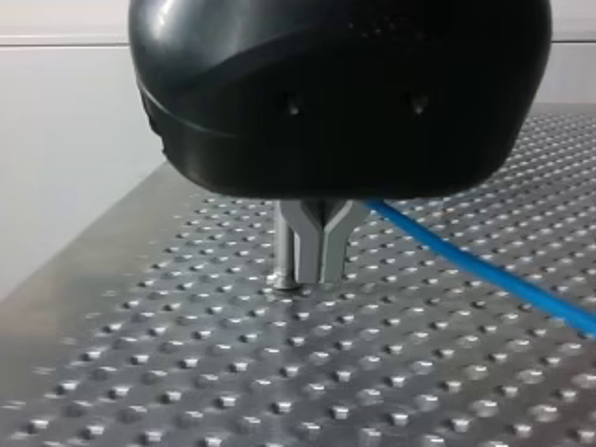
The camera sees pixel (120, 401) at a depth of 0.20 meters.
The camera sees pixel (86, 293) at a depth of 0.27 meters.
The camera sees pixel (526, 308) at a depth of 0.26 meters.
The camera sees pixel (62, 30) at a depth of 1.26 meters.
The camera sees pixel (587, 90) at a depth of 1.09 meters.
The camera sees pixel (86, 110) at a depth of 1.23 meters.
